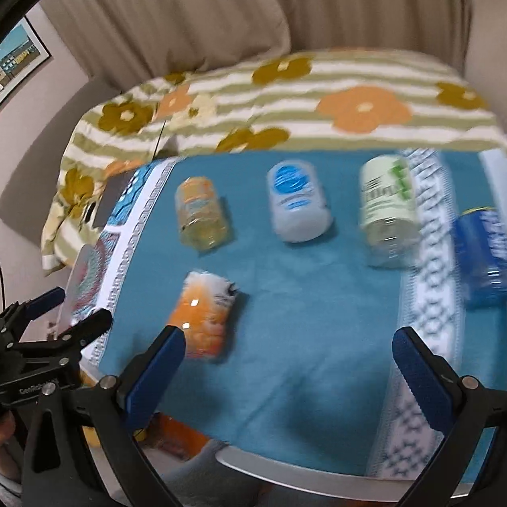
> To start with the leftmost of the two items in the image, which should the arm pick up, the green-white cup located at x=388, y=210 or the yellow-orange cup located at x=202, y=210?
the yellow-orange cup
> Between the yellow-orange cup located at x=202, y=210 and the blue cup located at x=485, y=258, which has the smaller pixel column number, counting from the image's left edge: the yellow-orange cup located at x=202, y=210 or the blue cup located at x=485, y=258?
the yellow-orange cup
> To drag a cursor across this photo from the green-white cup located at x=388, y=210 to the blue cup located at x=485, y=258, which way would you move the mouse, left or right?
right
